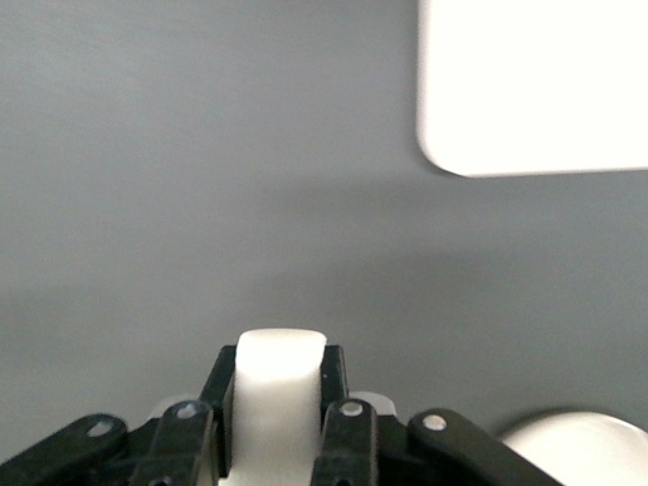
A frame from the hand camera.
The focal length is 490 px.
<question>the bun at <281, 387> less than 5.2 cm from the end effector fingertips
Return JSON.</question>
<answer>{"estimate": true}</answer>
